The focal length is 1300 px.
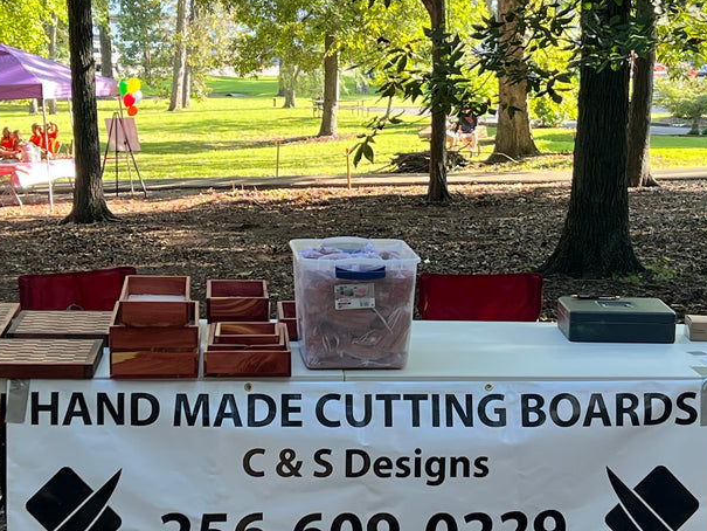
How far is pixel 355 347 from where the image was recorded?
15.1ft

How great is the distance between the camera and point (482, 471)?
455 cm

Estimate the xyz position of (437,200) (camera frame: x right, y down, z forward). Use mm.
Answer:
(1143, -886, 17699)

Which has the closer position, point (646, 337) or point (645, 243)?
point (646, 337)

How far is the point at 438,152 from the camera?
1752cm

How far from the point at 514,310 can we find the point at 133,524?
2067 mm

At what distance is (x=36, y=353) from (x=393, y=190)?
51.5ft

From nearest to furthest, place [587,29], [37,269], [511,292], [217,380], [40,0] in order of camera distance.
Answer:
[217,380] → [511,292] → [587,29] → [37,269] → [40,0]

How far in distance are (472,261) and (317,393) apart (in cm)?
837

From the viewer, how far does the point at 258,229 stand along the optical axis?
1573cm

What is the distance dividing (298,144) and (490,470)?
1160 inches

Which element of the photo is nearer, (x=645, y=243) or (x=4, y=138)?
(x=645, y=243)

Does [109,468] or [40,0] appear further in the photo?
[40,0]

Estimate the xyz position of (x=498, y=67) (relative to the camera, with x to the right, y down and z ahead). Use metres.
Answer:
(1.03, -1.41, 9.24)

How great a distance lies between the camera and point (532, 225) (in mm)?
15291

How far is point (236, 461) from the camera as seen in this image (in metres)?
4.52

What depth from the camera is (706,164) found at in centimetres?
2491

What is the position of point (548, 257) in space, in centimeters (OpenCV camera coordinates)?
(187, -7, 1247)

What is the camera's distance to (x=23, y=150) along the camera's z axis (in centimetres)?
2356

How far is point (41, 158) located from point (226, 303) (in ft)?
56.3

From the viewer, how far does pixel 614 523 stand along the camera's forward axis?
4619 millimetres

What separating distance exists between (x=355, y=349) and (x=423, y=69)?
556 cm

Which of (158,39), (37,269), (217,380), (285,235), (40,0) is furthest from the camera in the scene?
(158,39)
